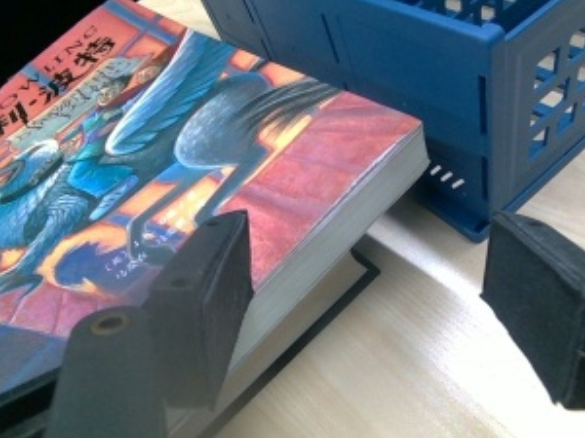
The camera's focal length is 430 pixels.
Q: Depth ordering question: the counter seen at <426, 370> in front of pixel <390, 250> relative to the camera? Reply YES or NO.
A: YES
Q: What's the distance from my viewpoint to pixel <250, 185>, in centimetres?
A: About 14.3 centimetres from the camera.
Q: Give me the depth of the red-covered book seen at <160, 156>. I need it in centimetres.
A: About 17.3 centimetres.
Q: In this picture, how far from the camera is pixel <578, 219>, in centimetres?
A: It's 16.7 centimetres away.
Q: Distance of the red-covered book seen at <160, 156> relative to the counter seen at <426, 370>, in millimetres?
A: It's about 132 millimetres.
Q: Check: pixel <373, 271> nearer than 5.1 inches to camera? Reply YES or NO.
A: NO
